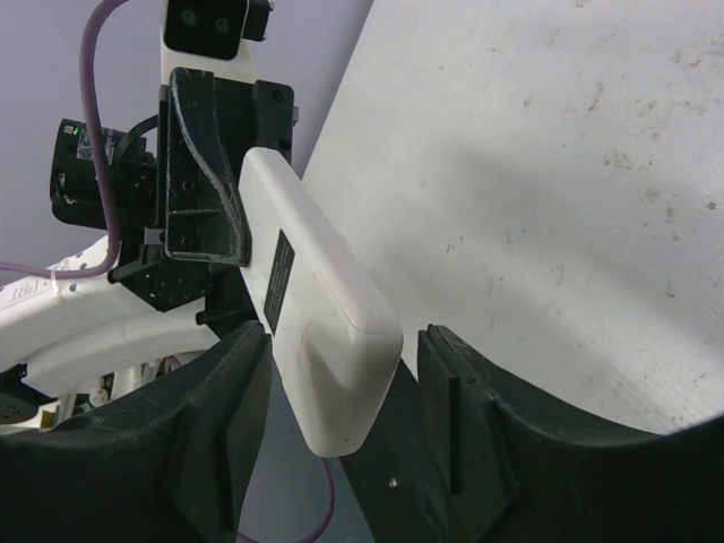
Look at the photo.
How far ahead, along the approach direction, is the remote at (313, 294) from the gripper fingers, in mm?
The remote at (313, 294): 8 millimetres.
